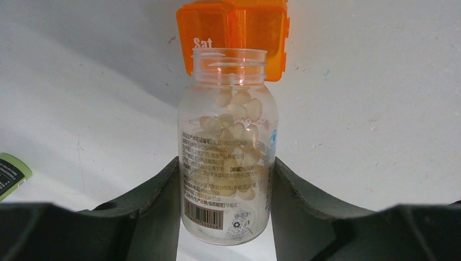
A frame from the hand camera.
How far would my fingertips travel in a straight line to get to the small pill at pixel (255, 105)?

5.9 cm.

Distance between end-effector fingertips and the vial at pixel (228, 113)?

5.8 cm.

